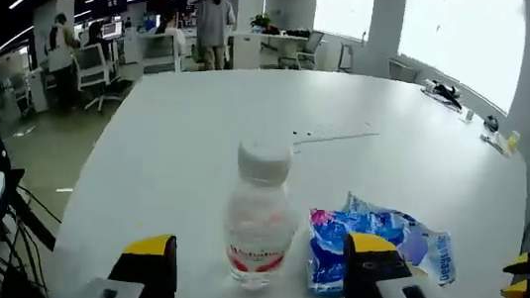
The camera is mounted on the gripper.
Prompt: How wide does the white lid measure?
Response: about 1.2 in

